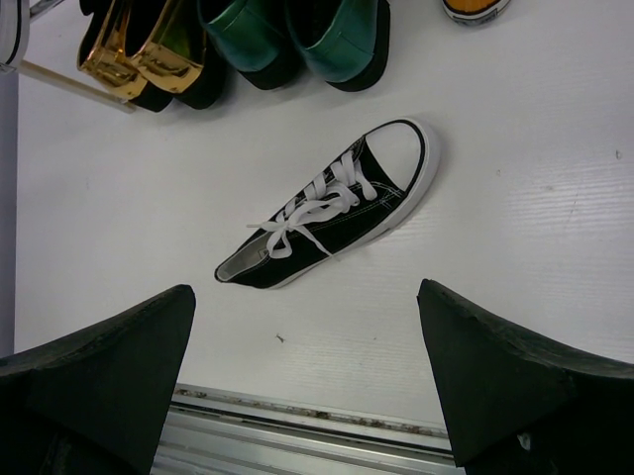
[request] If only the right half of the picture were blacked out, would the orange shoe @ (472, 15) be mostly blacked out too?
1. no
2. yes
[reply] 2
[request] Which would a vertical shutter slit moving right-to-left across the frame expose last, the black sneaker @ (374, 183) or the orange shoe @ (472, 15)?
1. the black sneaker
2. the orange shoe
[reply] 1
[request] If y counts upward from the bottom of the image, does min(y of the orange shoe @ (472, 15), y of the black sneaker @ (374, 183)) equal the y of the orange shoe @ (472, 15)?
1. no
2. yes
[reply] 1
